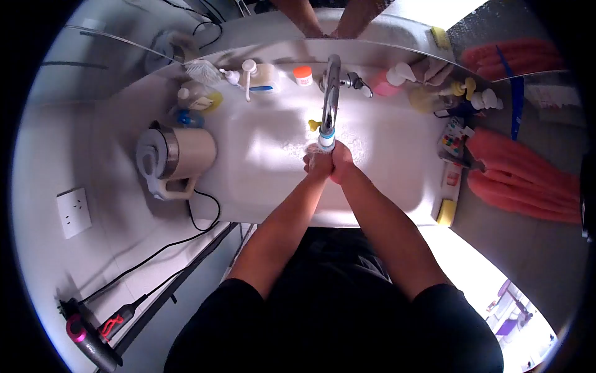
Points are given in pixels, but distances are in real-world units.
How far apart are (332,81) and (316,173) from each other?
24.7cm

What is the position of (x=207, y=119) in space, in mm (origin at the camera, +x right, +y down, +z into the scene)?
(-317, -240, 535)

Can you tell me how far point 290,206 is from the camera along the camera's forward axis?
405 millimetres

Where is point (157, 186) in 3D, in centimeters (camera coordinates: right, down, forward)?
(-34.2, -1.5, 34.7)

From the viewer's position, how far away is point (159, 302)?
373mm

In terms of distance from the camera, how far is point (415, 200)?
572mm

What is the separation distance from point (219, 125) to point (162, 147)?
25.7 cm

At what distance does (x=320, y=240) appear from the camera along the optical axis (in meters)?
0.537

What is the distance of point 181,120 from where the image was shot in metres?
0.441

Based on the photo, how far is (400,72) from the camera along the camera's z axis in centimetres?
31.6

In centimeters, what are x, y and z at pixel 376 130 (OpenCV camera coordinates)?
(25.1, -21.5, 60.6)

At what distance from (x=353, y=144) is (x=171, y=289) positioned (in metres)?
0.812

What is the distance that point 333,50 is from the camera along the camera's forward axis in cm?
37.2

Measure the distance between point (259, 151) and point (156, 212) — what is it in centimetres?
41.4

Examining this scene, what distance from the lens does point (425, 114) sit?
0.482 m

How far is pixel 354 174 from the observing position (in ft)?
1.502
